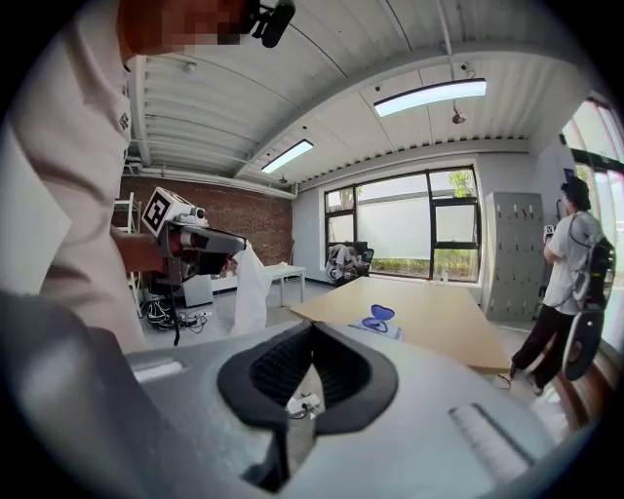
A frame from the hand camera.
1. Depth of point x=229, y=328 from the viewer (meters)? Reply in plain English.
The depth is 1.78 meters.
2. Let me know the depth of point x=428, y=177. Give it in meters. Reply in plain English.
Maybe 2.46 meters.
3. How far from point x=398, y=168 is point x=301, y=292 (meters)? Reply in plain English.
Around 3.11 meters.
4. Estimate depth: point x=381, y=206. Give it in meters. Reply in plain English.
It's roughly 3.25 meters from the lens.
